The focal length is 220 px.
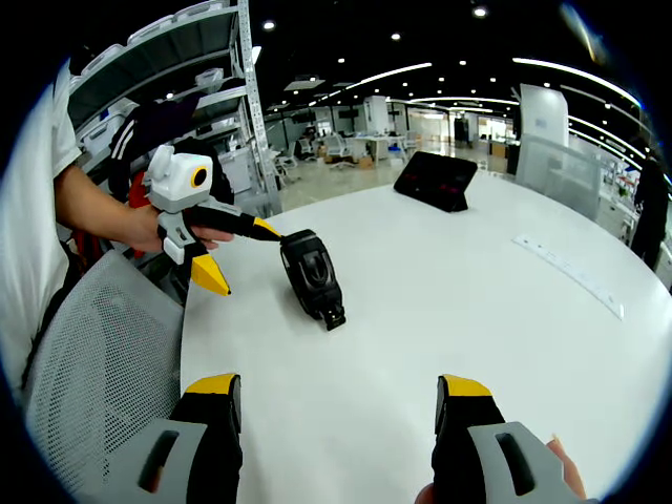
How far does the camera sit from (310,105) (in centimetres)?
458.0

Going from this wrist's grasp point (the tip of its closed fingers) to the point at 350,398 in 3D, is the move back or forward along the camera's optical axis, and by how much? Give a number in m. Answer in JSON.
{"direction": "forward", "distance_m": 0.046}

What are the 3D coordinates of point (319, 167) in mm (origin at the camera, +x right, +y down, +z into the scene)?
(-404, -2136, 4424)

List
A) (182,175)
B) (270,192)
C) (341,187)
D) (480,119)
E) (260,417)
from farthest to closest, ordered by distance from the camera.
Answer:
(480,119) → (341,187) → (270,192) → (182,175) → (260,417)

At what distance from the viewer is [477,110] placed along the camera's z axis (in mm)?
3904

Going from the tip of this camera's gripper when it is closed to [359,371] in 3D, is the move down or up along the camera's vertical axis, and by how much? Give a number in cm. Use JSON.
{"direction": "down", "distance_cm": 3.6}

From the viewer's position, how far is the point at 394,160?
410.9 cm

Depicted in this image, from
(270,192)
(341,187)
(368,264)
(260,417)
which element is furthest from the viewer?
(341,187)

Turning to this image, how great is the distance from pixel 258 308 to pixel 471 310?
0.27 m

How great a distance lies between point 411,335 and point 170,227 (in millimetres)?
282

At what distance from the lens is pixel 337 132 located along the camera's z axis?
454.4 centimetres

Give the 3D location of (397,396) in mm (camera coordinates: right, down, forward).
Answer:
(51, 113, 166)

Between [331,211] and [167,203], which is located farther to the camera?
[331,211]

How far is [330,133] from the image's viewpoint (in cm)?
479.0

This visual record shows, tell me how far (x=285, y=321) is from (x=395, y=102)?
20.349 ft

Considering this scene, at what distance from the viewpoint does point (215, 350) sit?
226 mm

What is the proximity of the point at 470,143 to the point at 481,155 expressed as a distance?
635 millimetres

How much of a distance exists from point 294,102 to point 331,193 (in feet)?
11.77

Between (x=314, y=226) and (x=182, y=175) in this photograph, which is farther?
(x=314, y=226)

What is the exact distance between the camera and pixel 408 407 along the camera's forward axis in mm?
155

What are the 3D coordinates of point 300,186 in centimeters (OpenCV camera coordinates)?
(-63.9, -136.9, 356.2)

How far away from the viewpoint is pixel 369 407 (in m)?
0.16

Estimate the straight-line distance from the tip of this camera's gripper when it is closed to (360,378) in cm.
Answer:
7.5

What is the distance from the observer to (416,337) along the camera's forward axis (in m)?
0.21

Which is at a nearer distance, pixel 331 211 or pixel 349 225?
pixel 349 225

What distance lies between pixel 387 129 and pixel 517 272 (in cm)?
553.9

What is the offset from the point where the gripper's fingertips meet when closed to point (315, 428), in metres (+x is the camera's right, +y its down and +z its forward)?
(-0.023, 0.073, 0.024)
